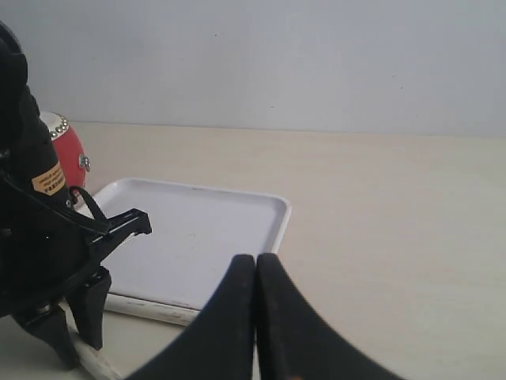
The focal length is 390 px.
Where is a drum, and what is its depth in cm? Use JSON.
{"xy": [74, 162], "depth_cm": 49.1}
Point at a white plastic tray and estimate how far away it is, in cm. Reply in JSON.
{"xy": [172, 268], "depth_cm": 39.8}
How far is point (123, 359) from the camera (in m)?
0.314
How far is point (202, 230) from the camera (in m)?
0.449
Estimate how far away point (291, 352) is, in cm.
6.8
